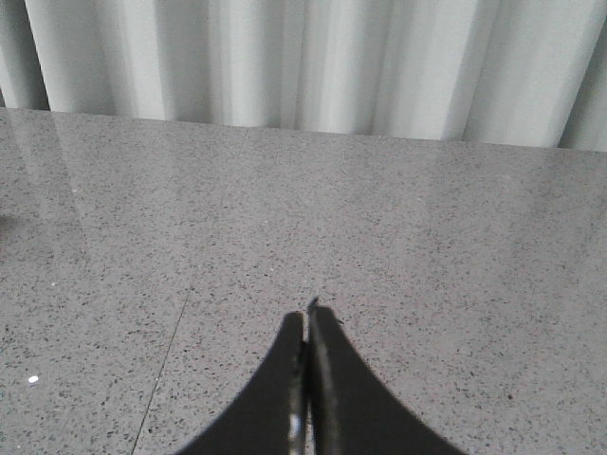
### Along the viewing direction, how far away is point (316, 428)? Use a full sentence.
The distance from the camera to point (316, 428) is 0.094 meters.

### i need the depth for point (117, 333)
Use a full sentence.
From the look of it, point (117, 333) is 0.343 meters from the camera.

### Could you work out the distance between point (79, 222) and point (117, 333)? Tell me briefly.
Straight-line distance, point (79, 222) to point (117, 333): 0.156 meters.

